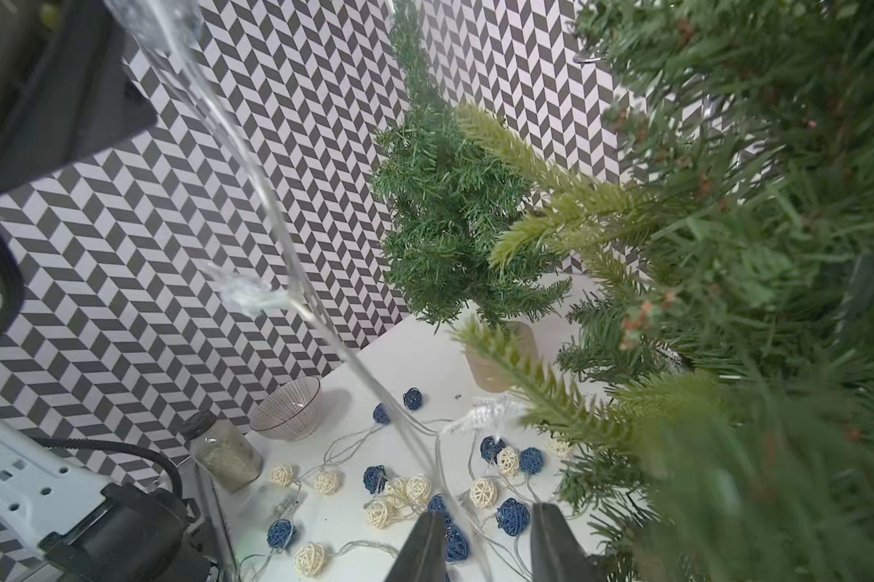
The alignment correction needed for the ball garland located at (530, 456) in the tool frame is 8.9 cm right and 21.8 cm down.
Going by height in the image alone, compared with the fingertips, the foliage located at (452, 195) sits higher.
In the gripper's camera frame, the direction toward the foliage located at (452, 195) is up.
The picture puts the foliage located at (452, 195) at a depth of 36.2 cm.
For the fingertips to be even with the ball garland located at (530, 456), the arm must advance 22.7 cm.
